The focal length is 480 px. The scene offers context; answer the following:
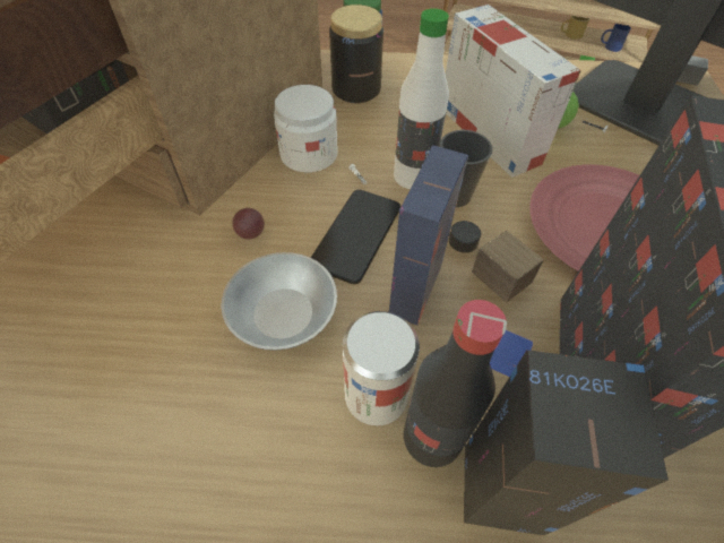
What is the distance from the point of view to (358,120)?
0.780 meters

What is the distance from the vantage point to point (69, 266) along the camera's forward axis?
0.601 m

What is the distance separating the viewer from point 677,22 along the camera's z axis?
26.90 inches

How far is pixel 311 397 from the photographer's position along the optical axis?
504 millimetres

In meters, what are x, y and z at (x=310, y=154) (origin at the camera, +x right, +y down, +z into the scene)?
(-0.072, -0.165, 0.672)

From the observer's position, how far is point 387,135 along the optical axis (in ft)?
2.489

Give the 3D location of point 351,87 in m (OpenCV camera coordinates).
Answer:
(-0.017, -0.299, 0.777)

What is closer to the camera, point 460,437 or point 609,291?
point 460,437

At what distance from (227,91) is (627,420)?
551 mm

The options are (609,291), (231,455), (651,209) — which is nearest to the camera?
(651,209)

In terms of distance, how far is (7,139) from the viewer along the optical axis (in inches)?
21.91

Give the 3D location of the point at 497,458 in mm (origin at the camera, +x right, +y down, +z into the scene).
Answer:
(97, 134, 343)

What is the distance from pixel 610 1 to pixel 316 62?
18.58 inches

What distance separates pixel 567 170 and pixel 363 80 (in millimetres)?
344

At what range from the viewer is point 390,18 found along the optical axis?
8.323ft

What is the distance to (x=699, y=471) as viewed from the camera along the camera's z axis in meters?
0.464

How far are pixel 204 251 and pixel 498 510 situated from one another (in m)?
0.447

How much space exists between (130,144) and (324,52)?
495 mm

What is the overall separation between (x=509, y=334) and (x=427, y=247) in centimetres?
18.0

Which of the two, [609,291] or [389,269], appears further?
[389,269]

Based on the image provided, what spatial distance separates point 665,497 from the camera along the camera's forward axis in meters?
0.450

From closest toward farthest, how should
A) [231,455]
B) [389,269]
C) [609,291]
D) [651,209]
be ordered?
[651,209] → [609,291] → [231,455] → [389,269]

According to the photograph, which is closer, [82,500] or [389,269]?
[82,500]
